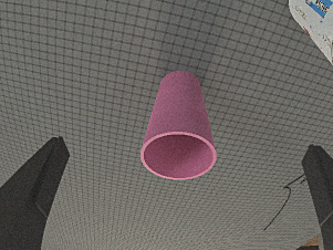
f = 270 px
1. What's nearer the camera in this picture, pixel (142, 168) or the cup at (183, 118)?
the cup at (183, 118)
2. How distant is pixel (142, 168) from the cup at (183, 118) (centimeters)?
roughly 22.6 centimeters
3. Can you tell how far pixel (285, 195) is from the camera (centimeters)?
roughly 49.0 centimeters
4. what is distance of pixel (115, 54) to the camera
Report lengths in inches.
roughly 11.7 inches
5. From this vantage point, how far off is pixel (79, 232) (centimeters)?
roughly 66.8 centimeters
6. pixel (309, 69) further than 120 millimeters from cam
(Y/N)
Y
